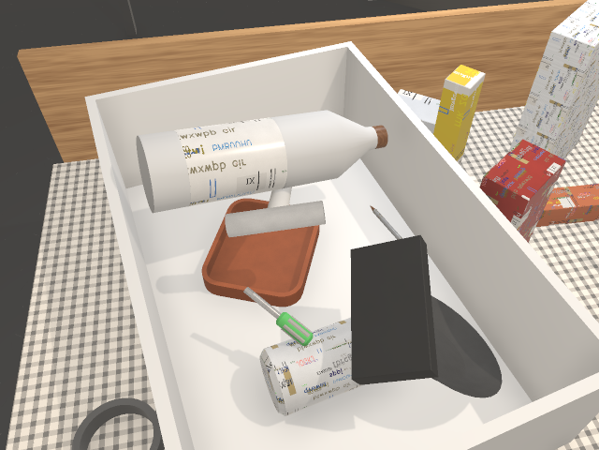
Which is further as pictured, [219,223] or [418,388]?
[219,223]

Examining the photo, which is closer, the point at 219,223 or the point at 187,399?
the point at 187,399

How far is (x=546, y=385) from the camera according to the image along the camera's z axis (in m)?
0.589

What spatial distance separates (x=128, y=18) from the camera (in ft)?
8.810

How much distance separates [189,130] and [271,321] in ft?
0.855

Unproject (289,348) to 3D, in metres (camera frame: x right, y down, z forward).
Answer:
(-0.011, 0.134, 0.594)

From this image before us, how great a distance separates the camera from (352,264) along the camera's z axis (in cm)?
58.9

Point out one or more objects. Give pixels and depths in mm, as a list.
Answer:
- hammer (275,216): 603 mm
- jar (309,368): 578 mm
- box (458,109): 740 mm

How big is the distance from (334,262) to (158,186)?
0.937ft

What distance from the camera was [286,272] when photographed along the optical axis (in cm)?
75.1

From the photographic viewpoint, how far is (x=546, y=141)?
2.511 feet

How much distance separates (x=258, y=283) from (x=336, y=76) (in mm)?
359

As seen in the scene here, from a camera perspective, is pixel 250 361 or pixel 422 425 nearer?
pixel 422 425

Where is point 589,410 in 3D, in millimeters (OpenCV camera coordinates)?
(275, 176, 508)

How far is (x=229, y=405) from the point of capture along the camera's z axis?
629 mm

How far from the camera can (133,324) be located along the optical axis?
706 millimetres

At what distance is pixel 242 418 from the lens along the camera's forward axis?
0.618 m

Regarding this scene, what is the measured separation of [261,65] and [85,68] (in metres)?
0.301
